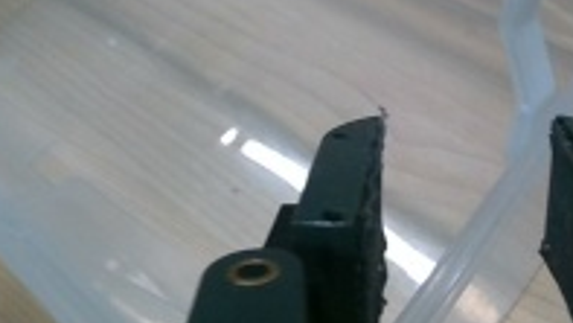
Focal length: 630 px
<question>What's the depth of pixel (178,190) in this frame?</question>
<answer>It's 27.9 centimetres away.</answer>
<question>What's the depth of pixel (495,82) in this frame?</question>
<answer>It's 25.2 centimetres away.</answer>
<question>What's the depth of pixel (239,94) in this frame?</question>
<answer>It's 29.4 centimetres away.</answer>
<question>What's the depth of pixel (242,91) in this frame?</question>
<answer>It's 29.5 centimetres away.</answer>
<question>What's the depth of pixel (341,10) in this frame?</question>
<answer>It's 29.9 centimetres away.</answer>
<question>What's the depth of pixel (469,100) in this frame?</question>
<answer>It's 25.2 centimetres away.</answer>
